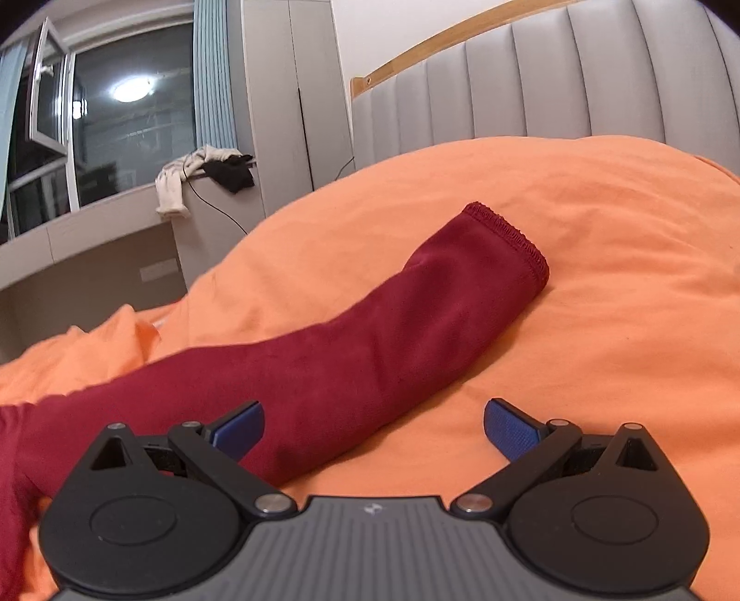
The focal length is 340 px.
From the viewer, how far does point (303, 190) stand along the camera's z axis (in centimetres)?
169.3

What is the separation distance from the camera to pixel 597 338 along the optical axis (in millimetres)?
121

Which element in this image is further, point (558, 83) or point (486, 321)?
point (558, 83)

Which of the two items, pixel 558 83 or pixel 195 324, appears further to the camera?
pixel 558 83

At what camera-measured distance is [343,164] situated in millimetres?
1767

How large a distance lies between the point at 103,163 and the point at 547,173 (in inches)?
107.43

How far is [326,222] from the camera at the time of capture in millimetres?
284

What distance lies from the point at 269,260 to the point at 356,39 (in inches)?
72.22

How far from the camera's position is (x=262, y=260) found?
0.298 meters

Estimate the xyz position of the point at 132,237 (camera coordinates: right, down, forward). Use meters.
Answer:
(-1.538, -0.533, 1.720)

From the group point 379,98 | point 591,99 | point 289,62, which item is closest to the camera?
point 591,99

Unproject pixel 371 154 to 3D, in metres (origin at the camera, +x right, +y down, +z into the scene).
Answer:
(-0.017, -0.617, 1.160)

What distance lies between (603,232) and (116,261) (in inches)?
93.46

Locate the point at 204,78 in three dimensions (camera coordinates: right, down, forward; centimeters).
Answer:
(-111.4, -157.7, 159.1)

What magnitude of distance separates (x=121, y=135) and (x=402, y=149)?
2192mm

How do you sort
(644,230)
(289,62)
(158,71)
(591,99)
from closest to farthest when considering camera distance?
(644,230)
(591,99)
(289,62)
(158,71)

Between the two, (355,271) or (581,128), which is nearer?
(355,271)

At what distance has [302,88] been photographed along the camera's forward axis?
1.535 m

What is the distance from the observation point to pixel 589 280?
0.148 m

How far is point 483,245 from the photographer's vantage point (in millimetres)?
186

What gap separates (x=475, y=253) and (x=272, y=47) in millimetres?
1999

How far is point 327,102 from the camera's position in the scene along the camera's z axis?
5.341 ft

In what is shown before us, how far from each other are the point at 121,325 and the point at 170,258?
1.852 metres
